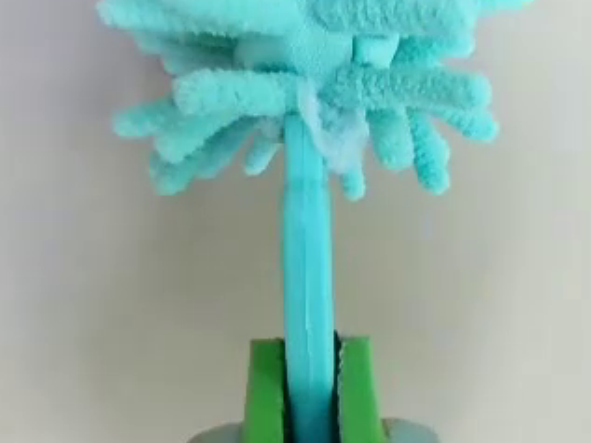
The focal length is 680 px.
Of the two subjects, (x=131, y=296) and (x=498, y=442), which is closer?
(x=131, y=296)

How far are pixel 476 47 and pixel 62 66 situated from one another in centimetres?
14.9

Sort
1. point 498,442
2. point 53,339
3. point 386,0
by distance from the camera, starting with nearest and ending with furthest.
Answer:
point 386,0, point 53,339, point 498,442

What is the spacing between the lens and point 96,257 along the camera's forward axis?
9.97 inches

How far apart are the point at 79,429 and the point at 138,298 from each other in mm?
76

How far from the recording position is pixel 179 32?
0.388ft

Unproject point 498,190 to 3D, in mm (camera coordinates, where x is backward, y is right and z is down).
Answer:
(-261, 81, -12)

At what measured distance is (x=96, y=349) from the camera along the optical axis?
10.60 inches

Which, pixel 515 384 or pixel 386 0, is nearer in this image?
pixel 386 0

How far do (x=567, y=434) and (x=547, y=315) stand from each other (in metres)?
0.08

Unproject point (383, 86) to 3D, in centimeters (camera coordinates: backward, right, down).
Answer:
(-12.4, 1.6, -2.5)

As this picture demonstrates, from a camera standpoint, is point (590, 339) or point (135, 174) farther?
point (590, 339)

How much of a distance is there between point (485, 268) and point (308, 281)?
0.16m

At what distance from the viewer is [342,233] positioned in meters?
0.26

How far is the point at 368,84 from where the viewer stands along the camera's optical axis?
12.2cm

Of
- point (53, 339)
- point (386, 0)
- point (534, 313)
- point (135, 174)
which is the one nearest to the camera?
point (386, 0)

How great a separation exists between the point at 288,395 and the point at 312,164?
0.05 meters

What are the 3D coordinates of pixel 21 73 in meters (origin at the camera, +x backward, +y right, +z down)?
(-0.222, -0.097, -0.052)

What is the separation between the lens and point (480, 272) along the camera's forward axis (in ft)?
0.90

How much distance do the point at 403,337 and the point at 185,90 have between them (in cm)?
19.7

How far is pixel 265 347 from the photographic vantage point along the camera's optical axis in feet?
0.47

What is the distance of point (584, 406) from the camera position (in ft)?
1.04

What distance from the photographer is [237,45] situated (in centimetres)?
12.1
